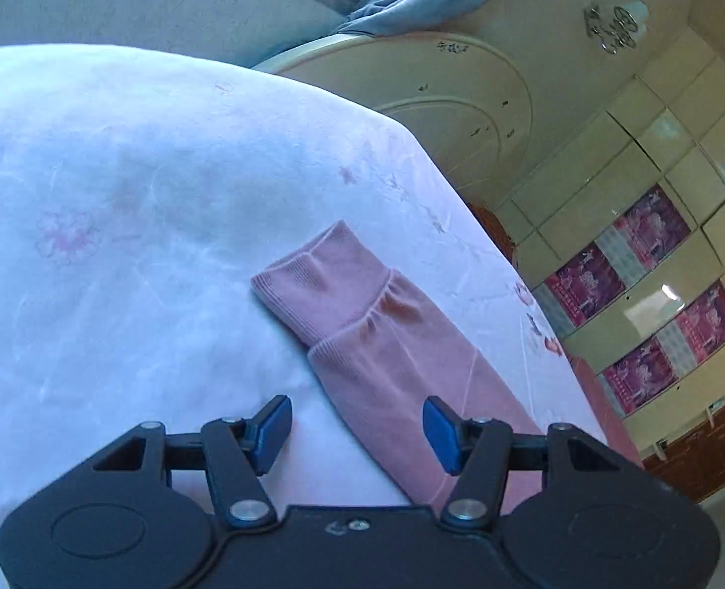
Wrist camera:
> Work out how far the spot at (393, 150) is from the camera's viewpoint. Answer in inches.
I'd say 15.3in.
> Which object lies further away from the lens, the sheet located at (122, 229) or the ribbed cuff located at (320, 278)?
The farther one is the ribbed cuff.
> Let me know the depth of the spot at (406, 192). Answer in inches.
Somewhere near 14.1in.
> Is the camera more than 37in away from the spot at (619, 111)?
yes
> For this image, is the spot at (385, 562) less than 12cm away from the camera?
yes
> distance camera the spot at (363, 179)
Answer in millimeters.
About 306mm from the camera.
